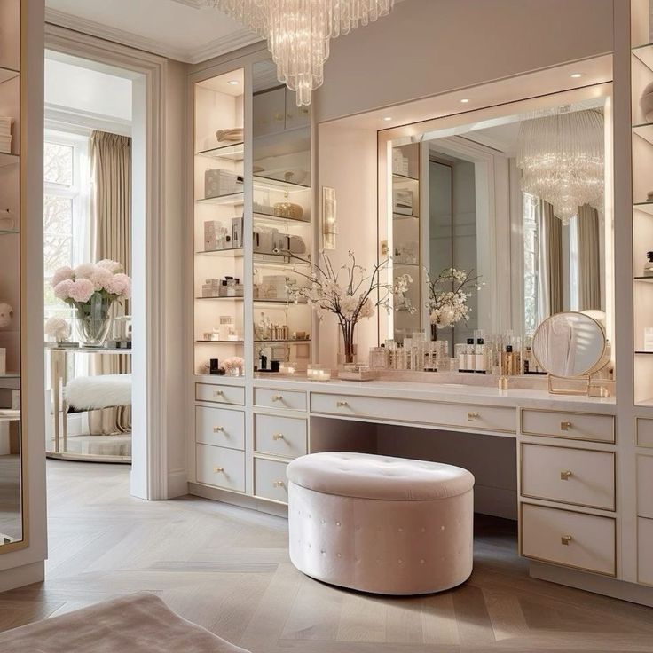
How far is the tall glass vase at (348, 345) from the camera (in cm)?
444.9
